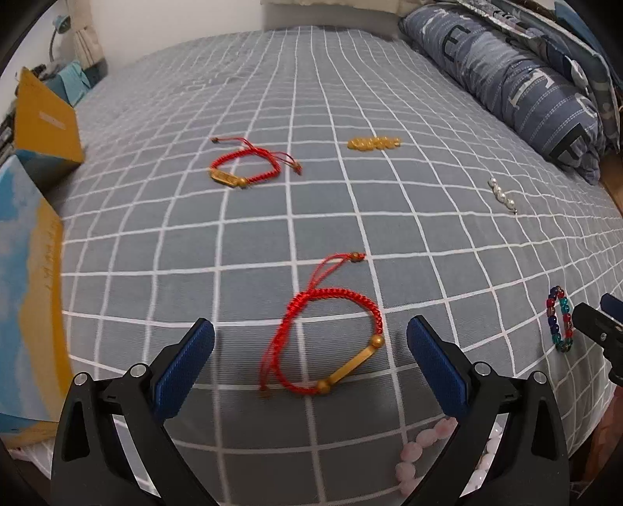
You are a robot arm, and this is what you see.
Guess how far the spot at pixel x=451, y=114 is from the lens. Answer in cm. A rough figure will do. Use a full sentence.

From the viewpoint of this photo, the spot at pixel x=451, y=114 is 34 cm away.

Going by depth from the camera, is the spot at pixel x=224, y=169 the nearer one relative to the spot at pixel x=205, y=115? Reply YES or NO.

YES

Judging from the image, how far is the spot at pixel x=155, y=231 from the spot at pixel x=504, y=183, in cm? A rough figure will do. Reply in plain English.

Straight-line distance, the spot at pixel x=155, y=231 to the spot at pixel x=504, y=183: 38 cm.

